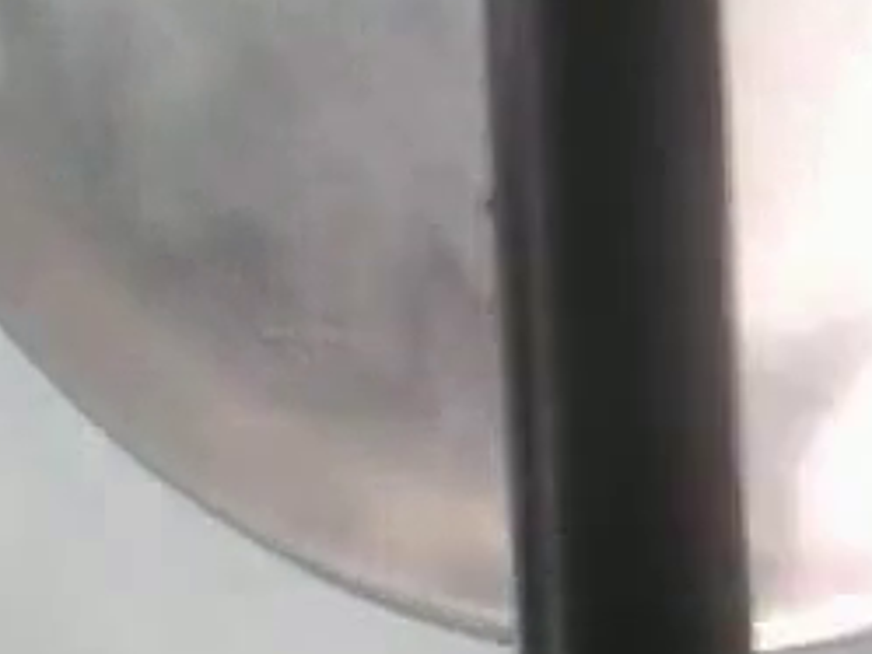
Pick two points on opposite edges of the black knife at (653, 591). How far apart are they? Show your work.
True size ~ 1.5 cm
Endpoints: (517, 599), (748, 587)
Size in pixels = sqrt((748 - 517)**2 + (599 - 587)**2) = 231 px
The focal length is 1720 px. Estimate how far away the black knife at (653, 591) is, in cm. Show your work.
Depth = focal length * true size / size in pixels = 1720 * 1.5 / 231 = 11.2 cm
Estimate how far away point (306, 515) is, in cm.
21.3
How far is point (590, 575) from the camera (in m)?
0.110
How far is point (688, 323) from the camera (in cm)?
11.0
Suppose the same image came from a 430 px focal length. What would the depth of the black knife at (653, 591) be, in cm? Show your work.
Depth = focal length * true size / size in pixels = 430 * 1.5 / 231 = 2.8 cm
